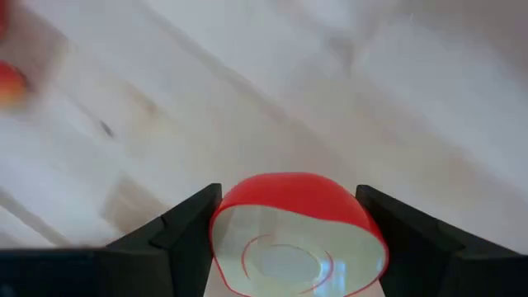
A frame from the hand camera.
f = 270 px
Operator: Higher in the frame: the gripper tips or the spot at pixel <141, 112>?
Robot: the spot at pixel <141, 112>
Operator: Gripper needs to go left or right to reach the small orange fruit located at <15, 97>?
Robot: left
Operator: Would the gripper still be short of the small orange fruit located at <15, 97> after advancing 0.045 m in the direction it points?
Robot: yes
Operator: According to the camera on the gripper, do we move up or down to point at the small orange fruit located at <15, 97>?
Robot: up
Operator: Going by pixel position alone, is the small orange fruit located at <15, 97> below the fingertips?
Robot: no
